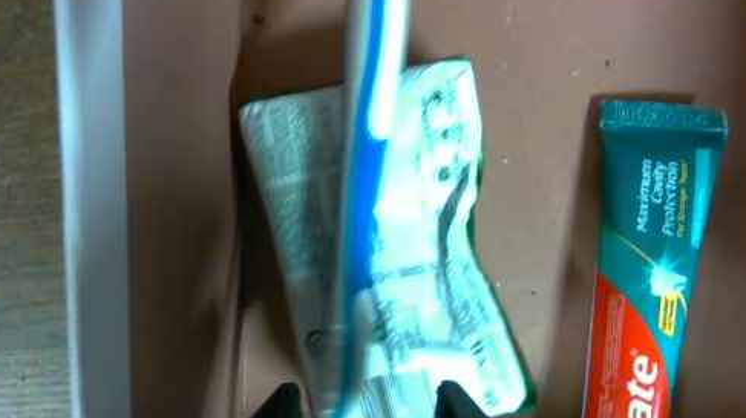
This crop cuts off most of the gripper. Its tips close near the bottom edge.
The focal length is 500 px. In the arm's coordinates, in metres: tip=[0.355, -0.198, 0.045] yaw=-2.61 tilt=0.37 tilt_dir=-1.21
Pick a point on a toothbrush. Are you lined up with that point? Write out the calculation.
Toothbrush: at (371, 138)
Where the gripper would land: (363, 373)
Error right in the image ≈ 0.002 m
Error up in the image ≈ 0.052 m
Image right, in the arm's axes = (cos(yaw), sin(yaw)) = (cos(-2.61), sin(-2.61)) = (-0.862, -0.507)
Image up, in the arm's axes = (-sin(yaw), cos(yaw)) = (0.507, -0.862)
Move = error right * image right + error up * image up = 0.002 * (-0.862, -0.507) + 0.052 * (0.507, -0.862) = (0.025, -0.046) m
New position = tip + move = (0.355, -0.198) + (0.025, -0.046) = (0.380, -0.244) m
Distance to move = sqrt(0.025^2 + (-0.046)^2) = 0.052 m
Lined up (within 0.02 m)? 0.052 >= 0.02, so no
